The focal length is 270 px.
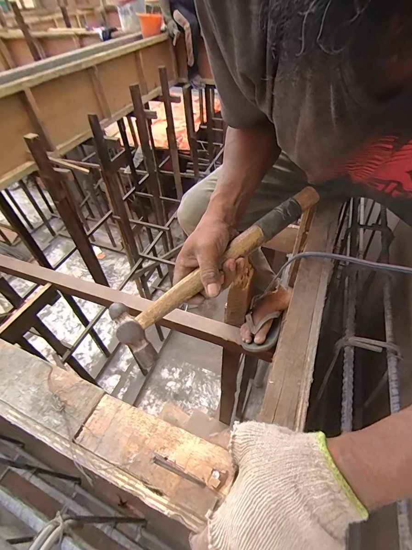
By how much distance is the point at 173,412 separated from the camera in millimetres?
1685

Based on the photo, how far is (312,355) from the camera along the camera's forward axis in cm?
33.1

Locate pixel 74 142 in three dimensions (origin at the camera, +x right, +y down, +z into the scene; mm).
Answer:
(-927, -933, 1879)

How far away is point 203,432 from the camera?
5.029ft

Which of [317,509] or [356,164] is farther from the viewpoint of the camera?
[356,164]

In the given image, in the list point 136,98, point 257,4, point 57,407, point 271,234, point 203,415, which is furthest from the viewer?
point 136,98

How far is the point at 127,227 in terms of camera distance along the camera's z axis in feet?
8.667

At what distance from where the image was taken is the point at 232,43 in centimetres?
23.3

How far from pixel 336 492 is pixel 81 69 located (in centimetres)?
255.5

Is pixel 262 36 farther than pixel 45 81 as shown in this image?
No

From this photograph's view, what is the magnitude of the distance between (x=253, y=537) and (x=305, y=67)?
35.6 centimetres

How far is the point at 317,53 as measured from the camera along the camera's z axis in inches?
7.55

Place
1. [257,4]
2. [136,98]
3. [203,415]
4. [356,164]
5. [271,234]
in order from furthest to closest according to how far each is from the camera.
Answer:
[136,98] > [203,415] > [271,234] > [356,164] > [257,4]

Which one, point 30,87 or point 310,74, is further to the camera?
point 30,87

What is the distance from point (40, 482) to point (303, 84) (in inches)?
24.42

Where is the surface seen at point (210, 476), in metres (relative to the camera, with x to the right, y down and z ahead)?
(0.004, 0.189, 0.251)

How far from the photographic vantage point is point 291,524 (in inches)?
7.79

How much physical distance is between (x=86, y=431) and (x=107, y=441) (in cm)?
2.8

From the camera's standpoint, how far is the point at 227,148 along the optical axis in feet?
1.369

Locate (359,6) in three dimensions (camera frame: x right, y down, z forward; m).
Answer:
(0.092, -0.161, 0.160)

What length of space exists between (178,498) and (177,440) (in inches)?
1.78

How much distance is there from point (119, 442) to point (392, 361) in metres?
0.367

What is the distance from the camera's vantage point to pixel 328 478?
0.675ft
